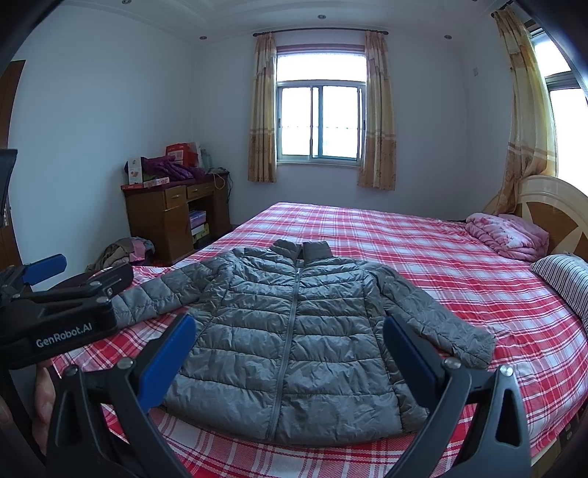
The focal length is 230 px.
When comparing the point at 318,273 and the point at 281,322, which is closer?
the point at 281,322

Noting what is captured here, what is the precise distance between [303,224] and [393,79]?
6.630 ft

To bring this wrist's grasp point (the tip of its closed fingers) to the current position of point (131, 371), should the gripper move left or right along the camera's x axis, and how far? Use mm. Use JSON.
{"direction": "left", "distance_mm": 60}

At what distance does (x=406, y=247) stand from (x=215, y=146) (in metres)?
2.43

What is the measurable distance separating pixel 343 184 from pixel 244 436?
2338 mm

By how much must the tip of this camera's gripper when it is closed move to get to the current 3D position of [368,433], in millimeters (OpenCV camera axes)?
(108, 205, 86)

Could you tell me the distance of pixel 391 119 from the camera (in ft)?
5.93

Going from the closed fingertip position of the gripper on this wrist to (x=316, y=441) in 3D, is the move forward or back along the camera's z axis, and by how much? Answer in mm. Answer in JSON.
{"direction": "forward", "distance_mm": 87}

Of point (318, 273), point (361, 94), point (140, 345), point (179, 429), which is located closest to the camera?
point (179, 429)

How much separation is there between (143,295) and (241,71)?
2751mm

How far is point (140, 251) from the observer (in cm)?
159.0

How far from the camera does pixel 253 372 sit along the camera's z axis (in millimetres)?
325

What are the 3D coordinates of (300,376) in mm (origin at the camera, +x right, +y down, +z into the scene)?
(21, 196, 321)

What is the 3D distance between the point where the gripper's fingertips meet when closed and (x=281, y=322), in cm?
32.8

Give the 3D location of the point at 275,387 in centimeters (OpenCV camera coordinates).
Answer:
(-1.7, 20.5, 30.0)

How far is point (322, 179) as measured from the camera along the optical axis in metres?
2.30

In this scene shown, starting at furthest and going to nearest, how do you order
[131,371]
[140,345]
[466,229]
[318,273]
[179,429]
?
[466,229] → [318,273] → [140,345] → [179,429] → [131,371]

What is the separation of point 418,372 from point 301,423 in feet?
0.82

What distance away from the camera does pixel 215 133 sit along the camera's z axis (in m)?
2.39

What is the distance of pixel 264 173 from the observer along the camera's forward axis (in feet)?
7.71

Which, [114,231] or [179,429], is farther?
[114,231]

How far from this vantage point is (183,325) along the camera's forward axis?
0.330 ft

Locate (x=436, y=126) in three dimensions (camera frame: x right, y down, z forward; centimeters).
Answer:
(157.1, -131.5, 171.6)

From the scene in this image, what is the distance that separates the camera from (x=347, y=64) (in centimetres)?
179.1

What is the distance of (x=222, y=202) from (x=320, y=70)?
1.91m

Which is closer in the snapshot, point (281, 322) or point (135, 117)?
point (281, 322)

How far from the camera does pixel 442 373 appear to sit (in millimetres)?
62
